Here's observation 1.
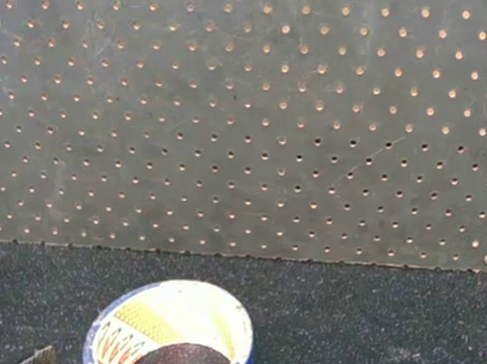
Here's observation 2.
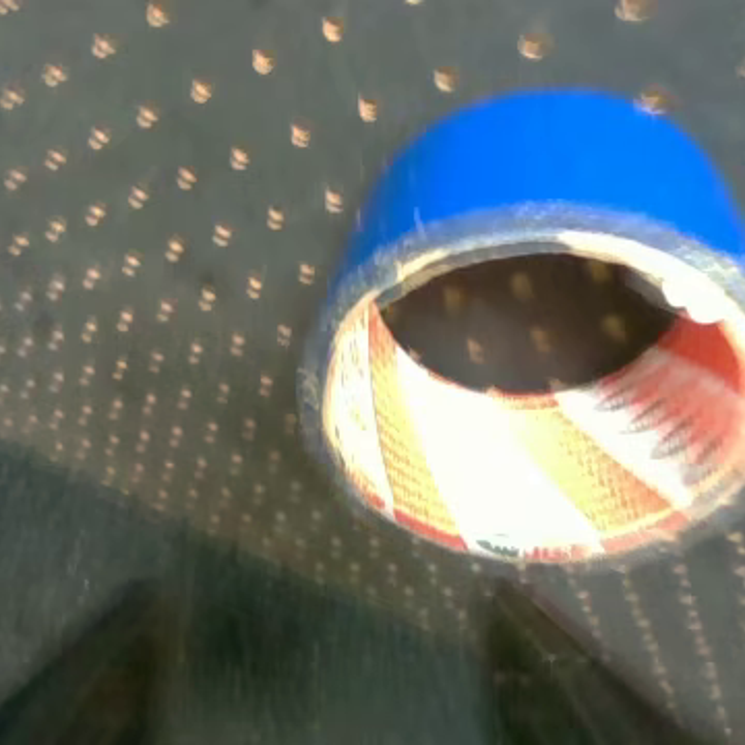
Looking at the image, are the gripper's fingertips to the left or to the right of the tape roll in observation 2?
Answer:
left
